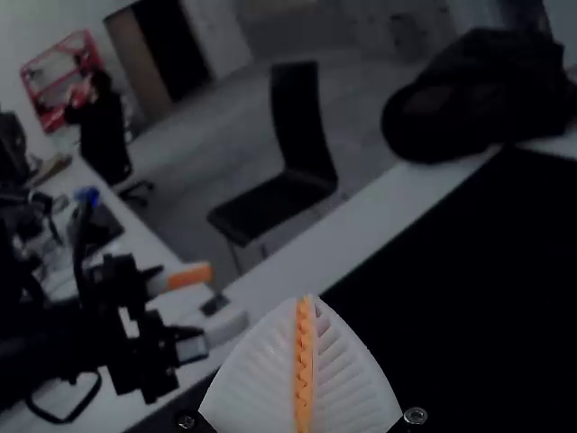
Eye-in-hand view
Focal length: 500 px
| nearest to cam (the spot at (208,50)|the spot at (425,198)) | the spot at (425,198) |
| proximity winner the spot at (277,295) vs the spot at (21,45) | the spot at (277,295) |
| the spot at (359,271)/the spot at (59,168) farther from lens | the spot at (59,168) |
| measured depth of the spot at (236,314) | 334 mm |
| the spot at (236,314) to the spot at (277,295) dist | 457 mm |
